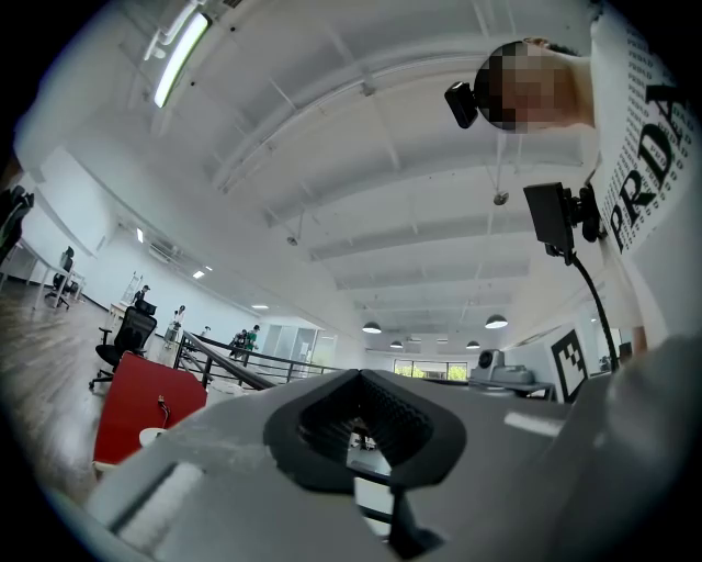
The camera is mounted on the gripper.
1. The spot at (453, 368) is how far from the camera (cm)?
The spot at (453, 368) is at a depth of 516 centimetres.
2. hey which is further back, the spot at (378, 188) or the spot at (389, 238)
Between the spot at (378, 188) and the spot at (389, 238), the more distant from the lens is the spot at (389, 238).
3. How far is it from the spot at (389, 238) over to the spot at (464, 206) (cm)?
The spot at (389, 238) and the spot at (464, 206) sit about 147 centimetres from each other.
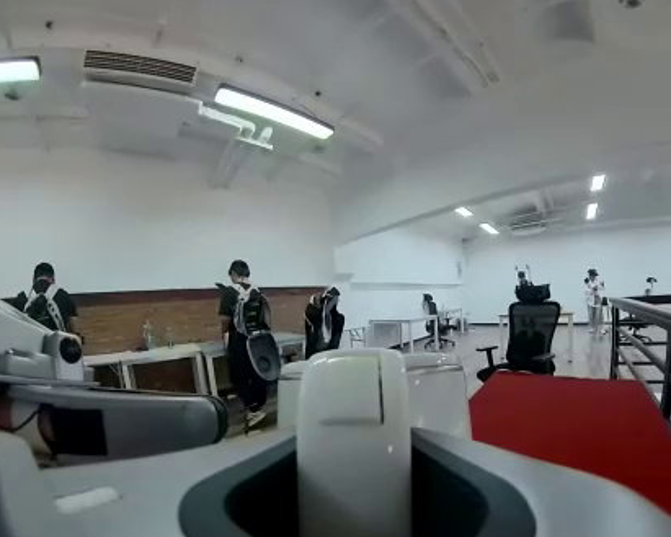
4. The spot at (422, 330) is how far from the camera (cm)?
The spot at (422, 330) is at a depth of 484 centimetres.
5. hey which is further back, the spot at (446, 165) or the spot at (340, 206)
Between the spot at (446, 165) and the spot at (340, 206), the more distant from the lens is the spot at (340, 206).
6. How far is it from the spot at (446, 165) over to the spot at (426, 188) (cm)?
The spot at (446, 165) and the spot at (426, 188) sit about 33 centimetres from each other.
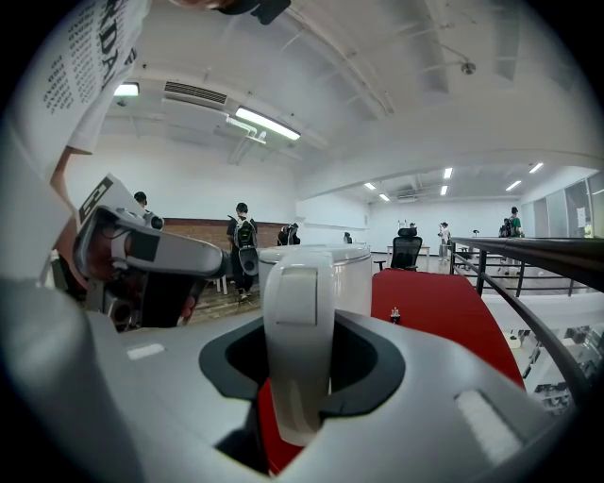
7. The spot at (409, 158) is how far from the camera (cm)?
The spot at (409, 158) is at a depth of 178 centimetres.
8. hey which is further back, the spot at (222, 161) or the spot at (317, 206)
Between the spot at (222, 161) and the spot at (317, 206), the more distant from the lens is the spot at (317, 206).
9. How far is it from the spot at (341, 130) over to the spot at (409, 158) (cm)?
The spot at (341, 130) and the spot at (409, 158) sit about 151 centimetres from each other.
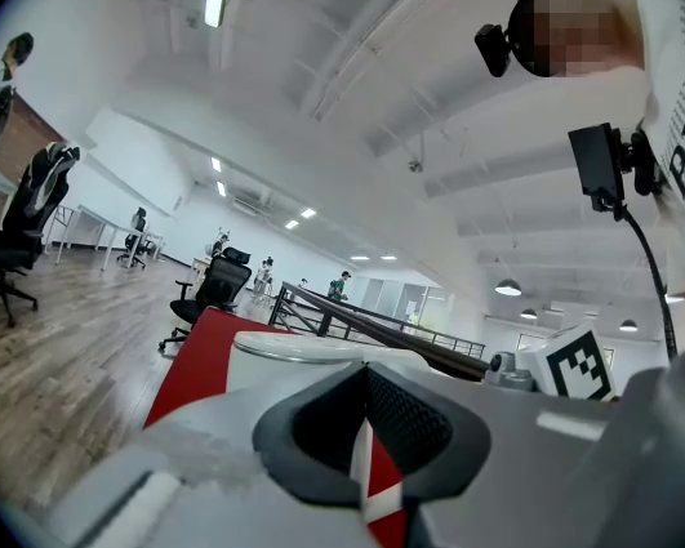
10. The spot at (383, 200) is how far from the camera (cm)?
The spot at (383, 200) is at a depth of 306 centimetres.
11. hey which is further back, the spot at (430, 312) or the spot at (474, 114)
Between the spot at (430, 312) and the spot at (474, 114), the more distant from the lens is the spot at (430, 312).
12. How far is it from the spot at (474, 114) over to the spot at (441, 96) (cm)?
The spot at (474, 114) and the spot at (441, 96) sit about 42 centimetres from each other.
